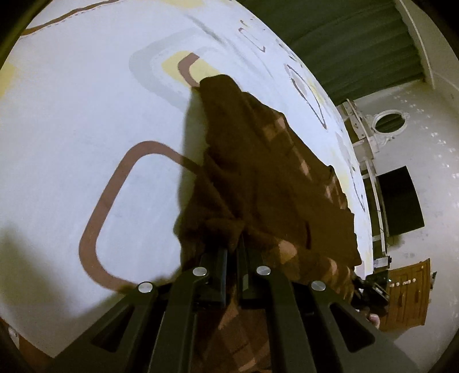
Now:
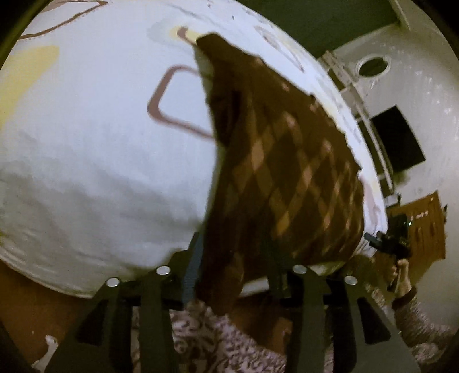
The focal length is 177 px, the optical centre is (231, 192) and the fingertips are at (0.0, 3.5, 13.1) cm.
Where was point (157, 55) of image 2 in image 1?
[132, 114]
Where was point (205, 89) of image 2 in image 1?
[181, 198]
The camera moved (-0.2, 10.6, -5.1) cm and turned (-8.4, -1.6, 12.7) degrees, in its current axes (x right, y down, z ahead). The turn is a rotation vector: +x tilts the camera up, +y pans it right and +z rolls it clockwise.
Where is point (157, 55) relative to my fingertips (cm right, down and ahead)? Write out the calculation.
Same point in image 1: (132, 114)
Lens distortion: too large to triangulate
Depth ≈ 14.7 cm
Right of the camera ≈ -8.6 cm
Down from the camera ≈ -16.1 cm
From the fingertips = (right, down, depth) − fingertips = (-8.6, -16.1, 14.7) − (0.0, 3.5, 13.1) = (-8.6, -19.6, 1.6) cm
If I closed now, would that point be between the fingertips? no
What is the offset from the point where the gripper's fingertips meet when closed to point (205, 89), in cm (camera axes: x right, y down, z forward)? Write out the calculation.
Same point in image 1: (181, 198)
Lens distortion: too large to triangulate
Depth ≈ 16.9 cm
Right of the camera ≈ -2.8 cm
Down from the camera ≈ -11.4 cm
From the fingertips = (right, down, depth) − fingertips = (-2.8, -11.4, 16.9) − (0.0, 3.5, 13.1) = (-2.8, -14.9, 3.8) cm
If I closed now, would that point be between the fingertips? no
